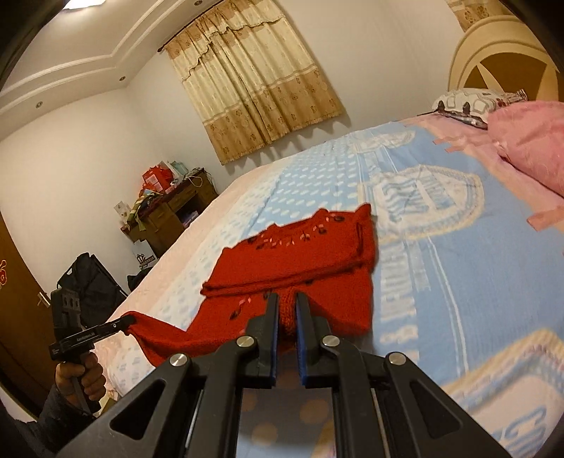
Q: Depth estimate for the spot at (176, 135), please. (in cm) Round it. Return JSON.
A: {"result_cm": 236}
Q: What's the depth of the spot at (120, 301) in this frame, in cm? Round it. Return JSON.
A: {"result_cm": 153}
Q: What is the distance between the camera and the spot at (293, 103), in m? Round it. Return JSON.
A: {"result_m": 1.86}
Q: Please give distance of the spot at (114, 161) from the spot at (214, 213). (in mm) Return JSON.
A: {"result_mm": 2029}
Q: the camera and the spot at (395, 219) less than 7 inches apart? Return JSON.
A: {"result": false}
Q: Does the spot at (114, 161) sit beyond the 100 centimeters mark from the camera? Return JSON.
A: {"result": true}
